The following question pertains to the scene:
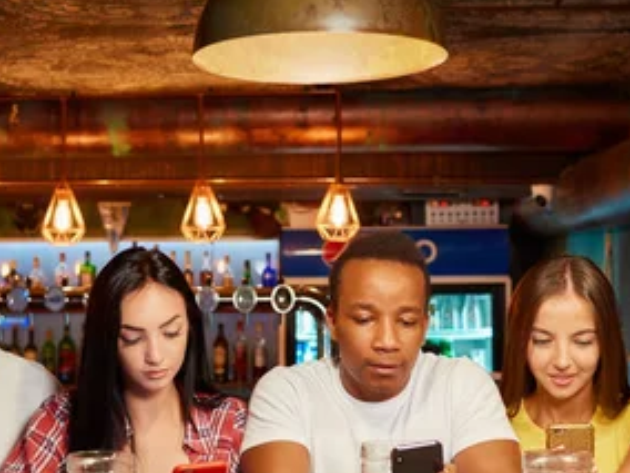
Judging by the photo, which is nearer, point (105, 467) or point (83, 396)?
point (105, 467)

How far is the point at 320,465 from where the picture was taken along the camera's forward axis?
279 centimetres

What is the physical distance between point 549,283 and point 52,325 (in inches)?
262

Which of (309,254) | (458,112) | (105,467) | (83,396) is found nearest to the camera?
(105,467)

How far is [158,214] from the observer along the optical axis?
411 inches

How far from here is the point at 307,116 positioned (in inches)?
309

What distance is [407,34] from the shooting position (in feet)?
7.80

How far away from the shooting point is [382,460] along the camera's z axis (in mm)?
2349

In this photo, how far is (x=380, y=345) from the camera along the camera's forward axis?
2.67 meters

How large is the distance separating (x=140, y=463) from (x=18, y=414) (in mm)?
448

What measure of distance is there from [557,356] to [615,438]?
0.29 m

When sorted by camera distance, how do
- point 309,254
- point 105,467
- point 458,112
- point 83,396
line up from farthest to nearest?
point 309,254
point 458,112
point 83,396
point 105,467

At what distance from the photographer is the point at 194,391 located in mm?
2965

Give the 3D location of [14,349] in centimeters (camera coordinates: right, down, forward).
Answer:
(-231, 87, 911)

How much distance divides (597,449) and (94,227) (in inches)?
299

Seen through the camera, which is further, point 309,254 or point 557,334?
point 309,254

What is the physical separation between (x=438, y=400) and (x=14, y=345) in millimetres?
6924

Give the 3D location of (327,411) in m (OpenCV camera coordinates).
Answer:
(0.03, 0.41, 2.82)

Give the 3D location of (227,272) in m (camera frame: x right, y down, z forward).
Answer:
(-0.67, 0.27, 9.14)

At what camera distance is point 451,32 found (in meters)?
6.37

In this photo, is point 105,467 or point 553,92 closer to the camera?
point 105,467

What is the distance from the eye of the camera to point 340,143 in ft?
25.2

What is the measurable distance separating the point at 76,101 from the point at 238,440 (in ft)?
17.2
